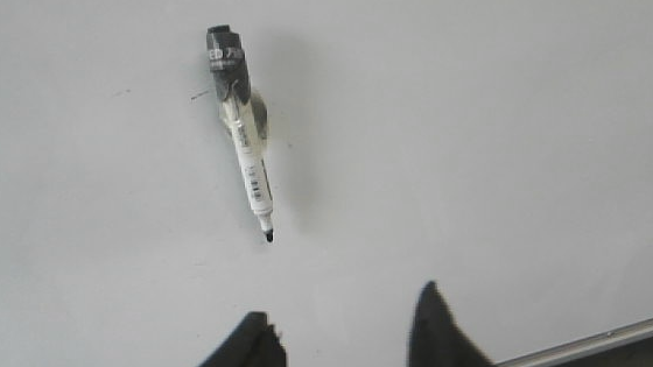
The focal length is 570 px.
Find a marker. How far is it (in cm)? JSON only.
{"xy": [227, 66], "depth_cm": 32.2}
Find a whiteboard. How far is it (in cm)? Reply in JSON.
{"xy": [498, 133], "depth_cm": 40.5}
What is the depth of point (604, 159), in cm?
43.0
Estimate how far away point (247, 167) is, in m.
0.353
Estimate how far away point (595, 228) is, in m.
0.450
